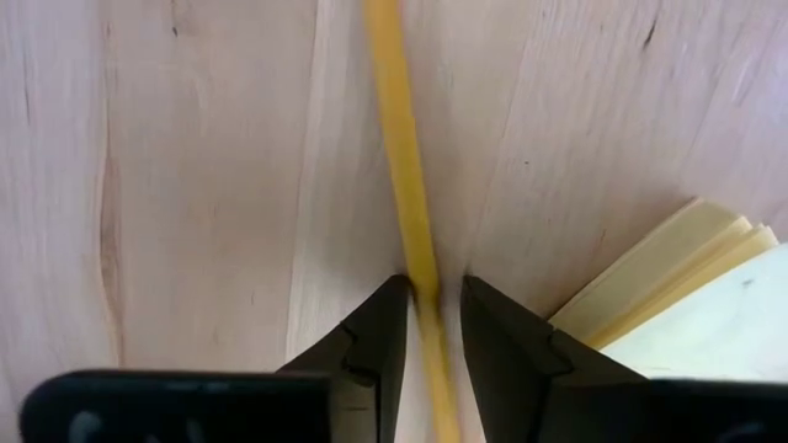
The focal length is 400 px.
Prompt: Is the thin yellow wooden pencil less than 1 centimetre away from the gripper tips or not?
Response: no

